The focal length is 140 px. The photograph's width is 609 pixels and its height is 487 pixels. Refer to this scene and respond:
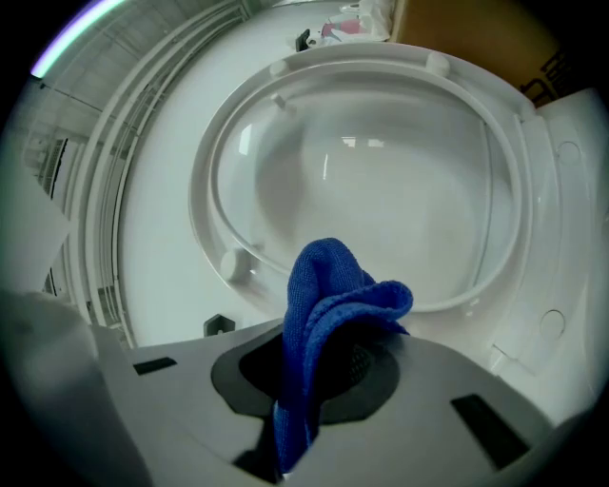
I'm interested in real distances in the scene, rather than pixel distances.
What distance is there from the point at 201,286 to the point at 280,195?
698 millimetres

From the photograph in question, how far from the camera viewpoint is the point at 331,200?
187 millimetres

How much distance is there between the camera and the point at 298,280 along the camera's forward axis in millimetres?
84

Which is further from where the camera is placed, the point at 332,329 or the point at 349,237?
the point at 349,237

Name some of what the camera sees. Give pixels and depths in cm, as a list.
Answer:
- blue cloth [324,286]: 9.2 cm
- raised toilet seat [206,190]: 25.3 cm

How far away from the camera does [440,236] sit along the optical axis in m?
0.139

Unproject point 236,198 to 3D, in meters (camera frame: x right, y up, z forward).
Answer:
(-0.128, 0.085, 0.238)

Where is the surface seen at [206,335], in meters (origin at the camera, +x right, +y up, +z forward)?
(-0.445, -0.399, 0.490)

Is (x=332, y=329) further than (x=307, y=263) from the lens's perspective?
No

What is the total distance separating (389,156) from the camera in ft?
0.500

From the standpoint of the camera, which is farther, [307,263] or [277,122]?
[277,122]

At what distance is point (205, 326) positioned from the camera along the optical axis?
49.6 cm

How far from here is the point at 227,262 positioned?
0.161 meters

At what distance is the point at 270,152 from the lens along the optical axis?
0.208m

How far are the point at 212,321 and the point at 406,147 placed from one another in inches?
31.99

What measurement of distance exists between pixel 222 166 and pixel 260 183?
0.115 m

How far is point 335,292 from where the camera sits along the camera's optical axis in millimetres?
90

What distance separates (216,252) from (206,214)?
88 mm
